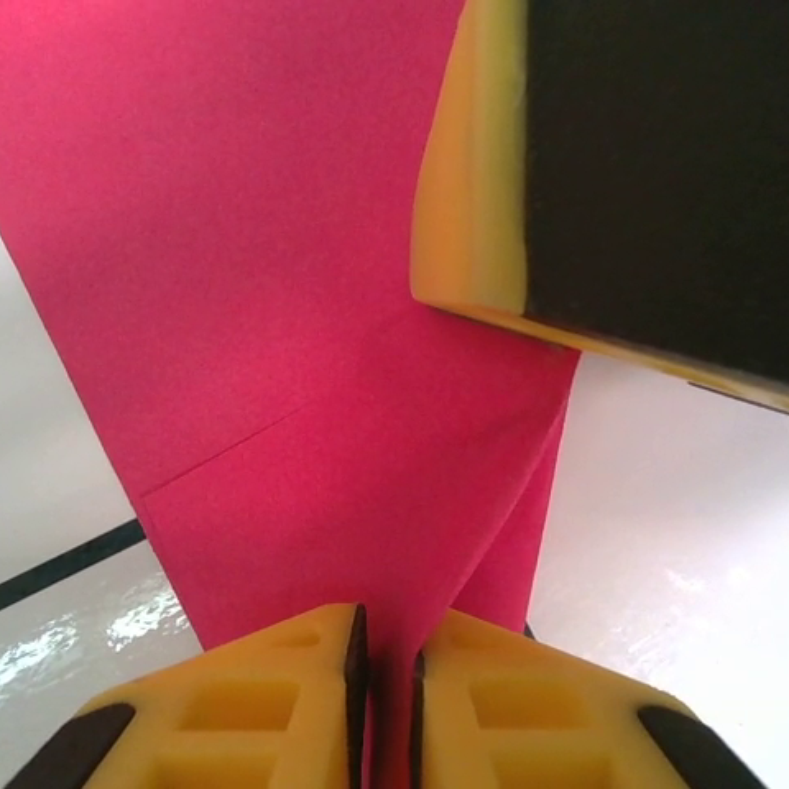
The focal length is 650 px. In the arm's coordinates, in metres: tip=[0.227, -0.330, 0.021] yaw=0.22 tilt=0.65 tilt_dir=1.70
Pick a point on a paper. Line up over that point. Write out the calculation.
Paper: at (194, 168)
Where the gripper would land: (381, 623)
Offset right in the picture ≈ -0.034 m
Offset up in the picture ≈ 0.079 m
Picture right, in the arm's axes = (cos(yaw), sin(yaw)) = (cos(0.22), sin(0.22)) = (0.976, 0.218)
Picture up, in the arm's axes = (-sin(yaw), cos(yaw)) = (-0.218, 0.976)
Move = offset right * picture right + offset up * picture up = -0.034 * (0.976, 0.218) + 0.079 * (-0.218, 0.976) = (-0.050, 0.070) m
Target = tip + move = (0.227, -0.330) + (-0.050, 0.070) = (0.177, -0.260) m
Length of the move = sqrt((-0.050)^2 + 0.070^2) = 0.086 m
Lined up to begin with (within 0.02 m)? 0.086 >= 0.02, so no
